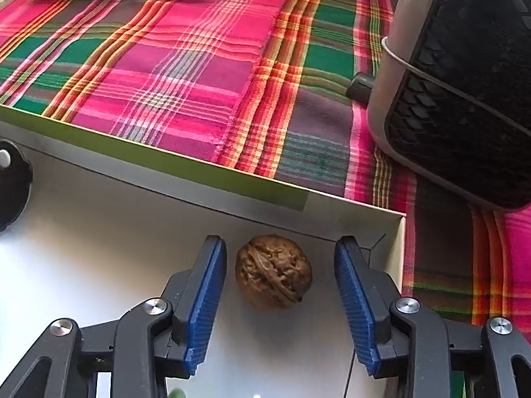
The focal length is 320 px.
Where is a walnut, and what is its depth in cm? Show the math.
Position in the image: (272, 269)
Opposite edges: (235, 275), (311, 268)
Span in pixels = √((311 − 235)² + (275 − 268)²) = 76 px
Actual span ≈ 2.7 cm
Depth = focal length × actual span / span in pixels = 320 × 2.7 / 76 = 11.4 cm
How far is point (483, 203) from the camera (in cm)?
14.5
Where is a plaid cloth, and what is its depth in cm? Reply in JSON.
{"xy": [240, 77], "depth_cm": 20.1}
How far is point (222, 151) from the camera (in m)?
0.164
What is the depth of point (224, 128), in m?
0.174
